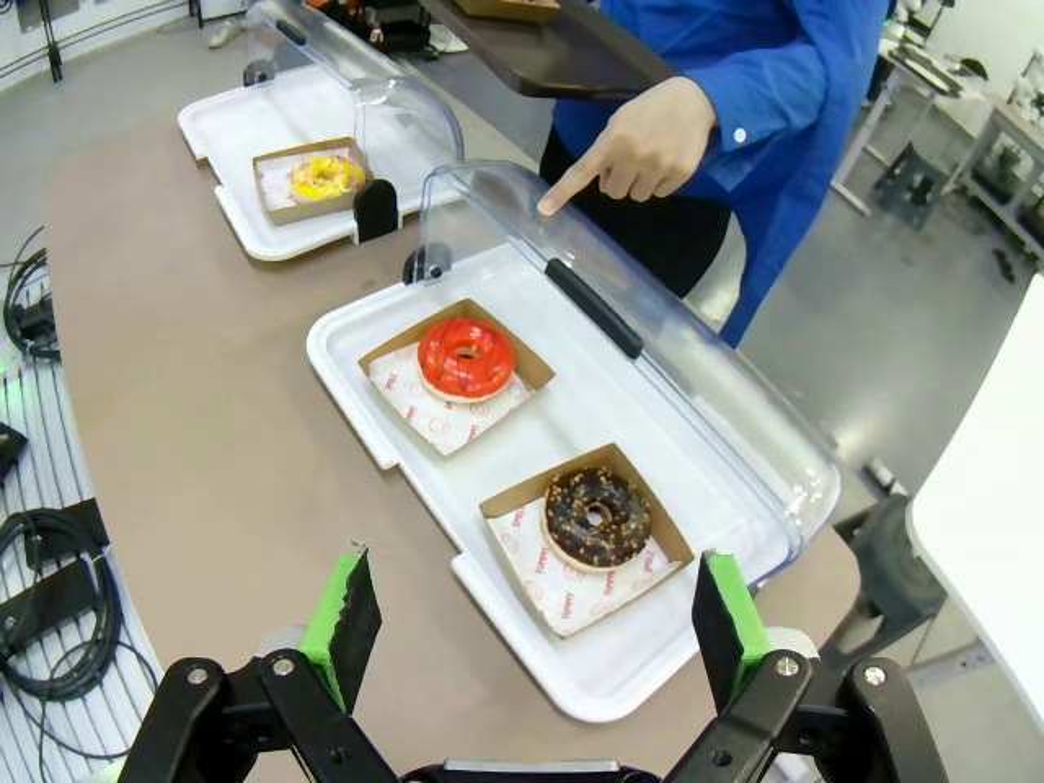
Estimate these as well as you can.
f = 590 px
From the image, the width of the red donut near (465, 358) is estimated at 9.0cm.
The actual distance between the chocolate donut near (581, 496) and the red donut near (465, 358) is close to 17.3cm.
